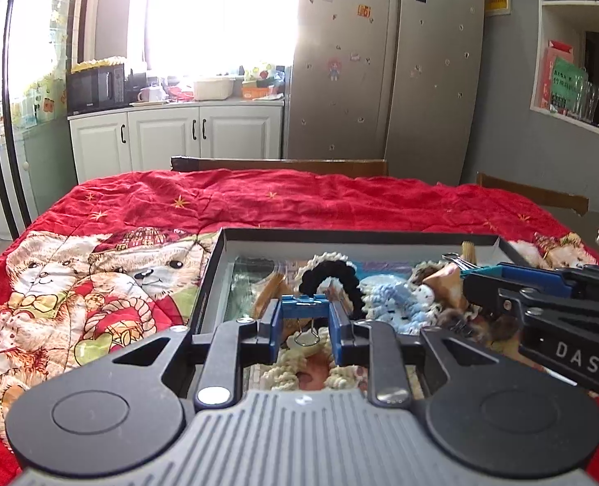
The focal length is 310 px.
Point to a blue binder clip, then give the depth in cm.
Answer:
[306,308], 13.8 cm

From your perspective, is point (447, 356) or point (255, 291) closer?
point (447, 356)

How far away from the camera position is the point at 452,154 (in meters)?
1.35

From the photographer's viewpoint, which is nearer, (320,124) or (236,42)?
(320,124)

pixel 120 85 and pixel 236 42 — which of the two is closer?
pixel 120 85

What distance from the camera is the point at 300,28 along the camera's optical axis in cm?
102.3

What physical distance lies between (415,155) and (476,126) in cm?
41.7

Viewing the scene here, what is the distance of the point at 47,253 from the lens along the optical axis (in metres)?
0.28

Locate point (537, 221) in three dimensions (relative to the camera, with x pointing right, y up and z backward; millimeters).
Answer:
(448, 37, -446)

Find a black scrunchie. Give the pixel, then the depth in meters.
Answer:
(329, 279), 0.241 meters

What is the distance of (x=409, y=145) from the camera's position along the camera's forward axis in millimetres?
1320

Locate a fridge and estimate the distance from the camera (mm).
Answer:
[386,67], 1131 mm

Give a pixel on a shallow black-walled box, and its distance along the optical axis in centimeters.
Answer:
[358,236], 30.0 centimeters

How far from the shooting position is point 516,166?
3.554ft

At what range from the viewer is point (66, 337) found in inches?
7.58

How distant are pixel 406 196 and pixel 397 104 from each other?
0.95 meters

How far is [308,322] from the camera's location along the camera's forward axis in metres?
0.21

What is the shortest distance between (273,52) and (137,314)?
1985mm

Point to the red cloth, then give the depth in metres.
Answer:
(267, 203), 0.413 metres

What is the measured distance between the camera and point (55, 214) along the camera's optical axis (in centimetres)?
35.3

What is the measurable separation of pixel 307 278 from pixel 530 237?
396mm

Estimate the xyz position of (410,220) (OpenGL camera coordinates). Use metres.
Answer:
(0.155, 0.031, -0.409)
